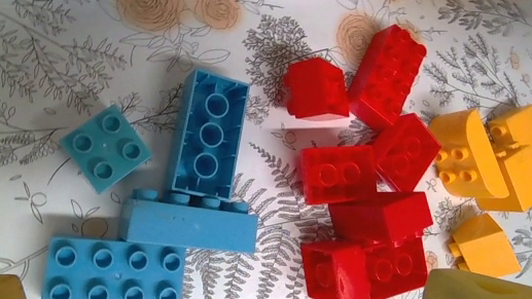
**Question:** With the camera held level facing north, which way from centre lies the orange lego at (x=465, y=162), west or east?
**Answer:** East.

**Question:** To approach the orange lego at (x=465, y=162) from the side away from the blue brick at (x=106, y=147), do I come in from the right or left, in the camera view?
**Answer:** Right.

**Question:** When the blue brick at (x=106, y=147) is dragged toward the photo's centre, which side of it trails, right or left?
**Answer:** Left.

